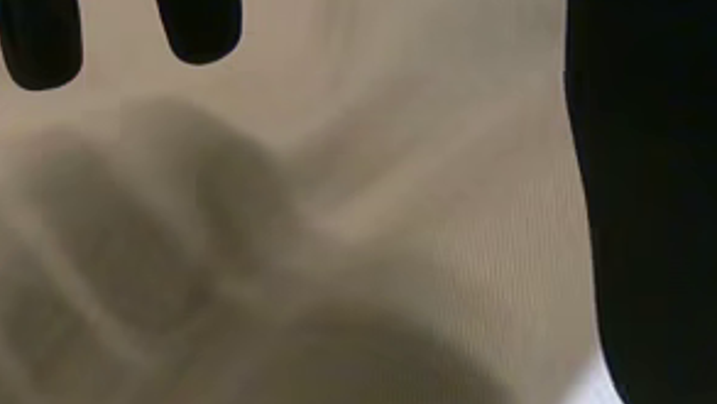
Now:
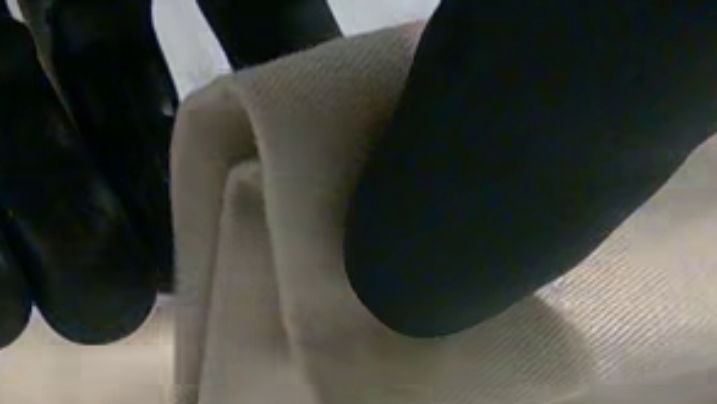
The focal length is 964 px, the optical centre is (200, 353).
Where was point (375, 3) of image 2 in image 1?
out of view
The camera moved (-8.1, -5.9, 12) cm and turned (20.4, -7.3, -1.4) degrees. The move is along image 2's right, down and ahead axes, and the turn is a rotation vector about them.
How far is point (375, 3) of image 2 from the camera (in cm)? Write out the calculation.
Same point in image 1: out of view, so can't triangulate
Depth ≈ 79.3 cm
